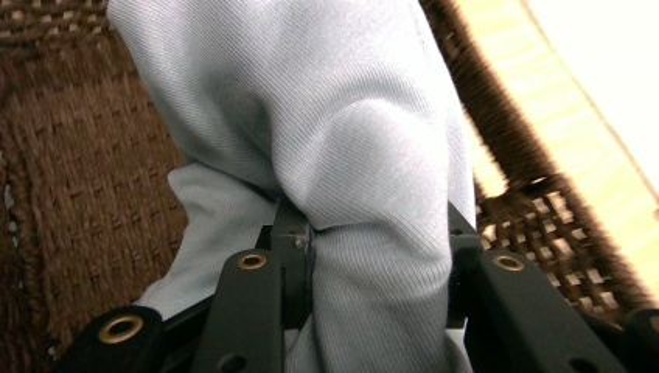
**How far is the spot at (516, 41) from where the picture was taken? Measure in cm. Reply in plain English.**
Measured from the camera, the spot at (516, 41) is 38.0 centimetres away.

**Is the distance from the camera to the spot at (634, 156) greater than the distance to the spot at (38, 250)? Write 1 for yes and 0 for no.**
1

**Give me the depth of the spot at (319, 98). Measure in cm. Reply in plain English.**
The spot at (319, 98) is at a depth of 8.9 centimetres.

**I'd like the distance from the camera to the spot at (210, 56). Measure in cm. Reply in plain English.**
Measured from the camera, the spot at (210, 56) is 9.9 centimetres away.

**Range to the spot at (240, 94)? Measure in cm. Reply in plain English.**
The camera is separated from the spot at (240, 94) by 9.7 centimetres.

